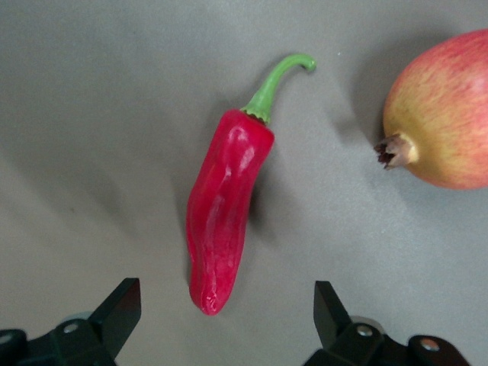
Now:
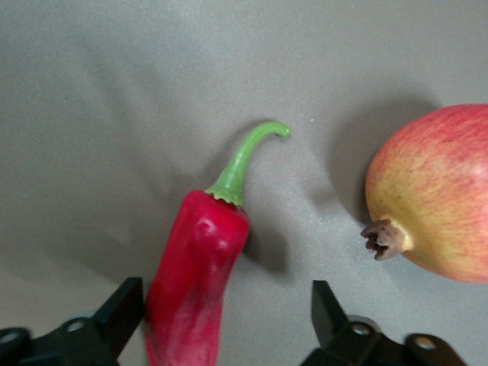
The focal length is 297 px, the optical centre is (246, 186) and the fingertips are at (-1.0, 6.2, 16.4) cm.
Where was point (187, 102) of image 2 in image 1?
[231, 37]
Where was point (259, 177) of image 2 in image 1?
[287, 104]
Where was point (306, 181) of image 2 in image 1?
[331, 110]
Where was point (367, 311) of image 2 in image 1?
[380, 233]
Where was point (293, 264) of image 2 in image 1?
[315, 186]
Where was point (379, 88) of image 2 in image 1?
[403, 23]
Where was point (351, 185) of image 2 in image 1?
[373, 115]
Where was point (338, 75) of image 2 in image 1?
[365, 12]
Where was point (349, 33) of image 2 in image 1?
out of view
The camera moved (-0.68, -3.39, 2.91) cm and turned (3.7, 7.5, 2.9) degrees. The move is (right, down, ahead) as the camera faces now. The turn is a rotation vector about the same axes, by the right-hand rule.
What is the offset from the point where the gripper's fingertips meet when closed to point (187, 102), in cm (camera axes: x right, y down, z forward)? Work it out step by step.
Match in image 1: (231, 37)
Lens distortion: small
Without the rotation = (231, 37) rotated by (-3.7, -7.5, -2.9) degrees = (186, 60)
Parallax in y = 60 - 102 = -42 px
Pixels from centre = 60 - 186 = -126 px
Depth = (focal length · move down - pixels from centre · move ahead) / parallax = (297 · (-3.39) - (-126) · 2.91) / (-42) = (-1006.83 - (-366.66)) / (-42) = -640.17 / (-42) = 15.2 cm
Right of the camera = (x - centre x) · depth / focal length = (187 - 246) · 15.2 / 297 = -3.0 cm
Down from the camera = (y - centre y) · depth / focal length = (102 - 186) · 15.2 / 297 = -4.3 cm
From the fingertips = (right, down, depth) - fingertips = (-3.0, -4.3, 15.2) - (-1.0, 6.2, 16.4) = (-2.0, -10.5, -1.2) cm
Between the fingers? no
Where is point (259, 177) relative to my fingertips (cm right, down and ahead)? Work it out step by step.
Match in image 1: (287, 104)
Lens distortion: small
Without the rotation = (287, 104) rotated by (-3.7, -7.5, -2.9) degrees = (244, 124)
Parallax in y = 124 - 177 = -53 px
Pixels from centre = 124 - 186 = -62 px
Depth = (focal length · move down - pixels from centre · move ahead) / parallax = (297 · (-3.39) - (-62) · 2.91) / (-53) = (-1006.83 - (-180.42)) / (-53) = -826.41 / (-53) = 15.6 cm
Right of the camera = (x - centre x) · depth / focal length = (259 - 246) · 15.6 / 297 = 0.7 cm
Down from the camera = (y - centre y) · depth / focal length = (177 - 186) · 15.6 / 297 = -0.5 cm
From the fingertips = (right, down, depth) - fingertips = (0.7, -0.5, 15.6) - (-1.0, 6.2, 16.4) = (1.7, -6.7, -0.8) cm
Between the fingers? no
